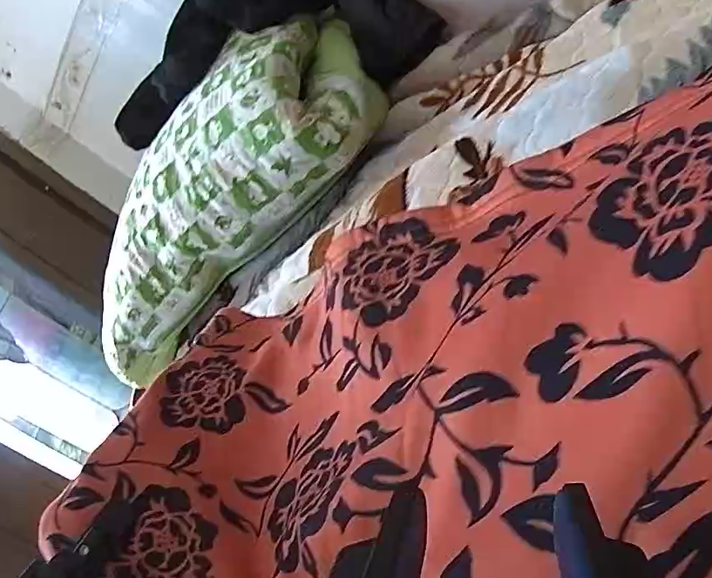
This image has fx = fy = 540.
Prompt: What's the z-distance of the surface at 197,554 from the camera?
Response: It's 25.1 cm away.

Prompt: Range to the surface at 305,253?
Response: 48.7 cm or so.

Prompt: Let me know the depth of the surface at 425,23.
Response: Depth: 46.2 cm.

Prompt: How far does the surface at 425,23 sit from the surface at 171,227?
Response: Estimated: 33.0 cm.

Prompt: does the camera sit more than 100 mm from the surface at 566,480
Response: yes

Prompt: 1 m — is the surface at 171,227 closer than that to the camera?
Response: yes

